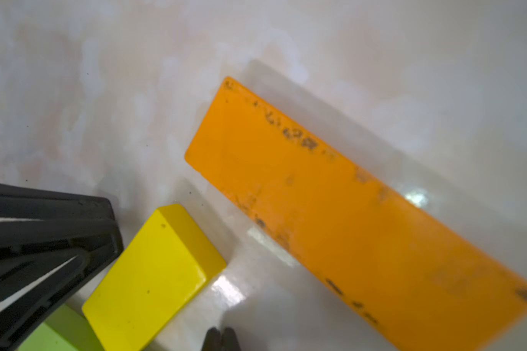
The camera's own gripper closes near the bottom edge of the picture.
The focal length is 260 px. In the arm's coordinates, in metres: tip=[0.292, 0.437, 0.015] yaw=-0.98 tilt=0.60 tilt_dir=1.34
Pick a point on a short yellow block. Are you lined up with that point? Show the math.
Short yellow block: pixel (152, 283)
Where the gripper would land, going straight down: (230, 345)
Offset right in the picture: about -0.024 m
Offset up in the picture: about 0.024 m
Picture right, in the arm's axes = (cos(yaw), sin(yaw)) = (cos(-0.98), sin(-0.98)) = (0.557, -0.830)
Picture up, in the arm's axes = (-sin(yaw), cos(yaw)) = (0.830, 0.557)
Move = offset right * picture right + offset up * picture up = -0.024 * (0.557, -0.830) + 0.024 * (0.830, 0.557) = (0.007, 0.033) m
Goal = tip + move = (0.292, 0.437) + (0.007, 0.033) = (0.299, 0.470) m
Length of the move = sqrt(0.007^2 + 0.033^2) = 0.034 m
Lined up (within 0.02 m)? 0.034 >= 0.02, so no
